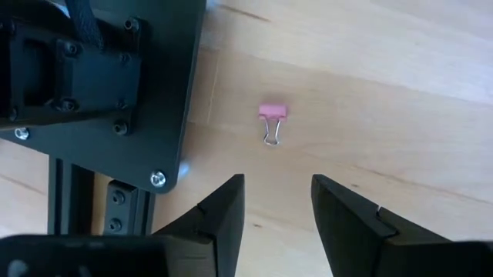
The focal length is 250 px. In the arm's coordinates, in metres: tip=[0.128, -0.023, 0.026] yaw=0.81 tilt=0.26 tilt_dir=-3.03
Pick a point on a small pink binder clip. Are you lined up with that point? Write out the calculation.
Small pink binder clip: at (273, 111)
Going straight down, the gripper lands at: (279, 162)
Error right in the image ≈ -0.004 m
Error up in the image ≈ 0.029 m
Image right, in the arm's axes = (cos(yaw), sin(yaw)) = (cos(0.81), sin(0.81)) = (0.689, 0.724)
Image up, in the arm's axes = (-sin(yaw), cos(yaw)) = (-0.724, 0.689)
Move = error right × image right + error up × image up = -0.004 × (0.689, 0.724) + 0.029 × (-0.724, 0.689) = (-0.024, 0.017) m
New position = tip + move = (0.128, -0.023) + (-0.024, 0.017) = (0.104, -0.006) m
Distance to move = √((-0.024)² + 0.017²) = 0.029 m
Lined up (within 0.02 m)? 0.029 ≥ 0.02, so no
